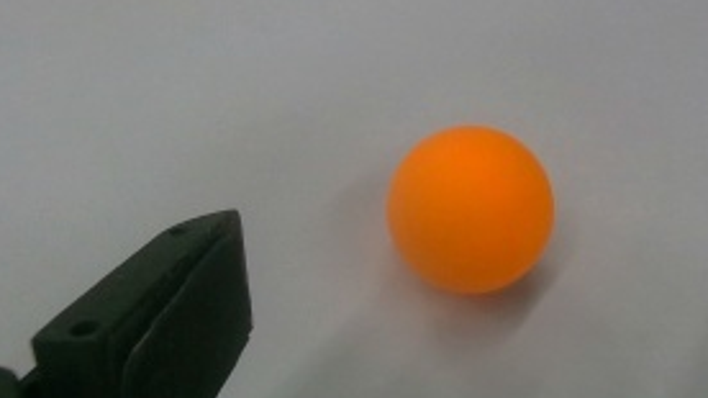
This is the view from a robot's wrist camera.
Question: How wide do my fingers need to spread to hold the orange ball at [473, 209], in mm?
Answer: 39 millimeters

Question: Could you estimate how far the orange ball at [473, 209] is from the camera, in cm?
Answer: 11.9 centimeters

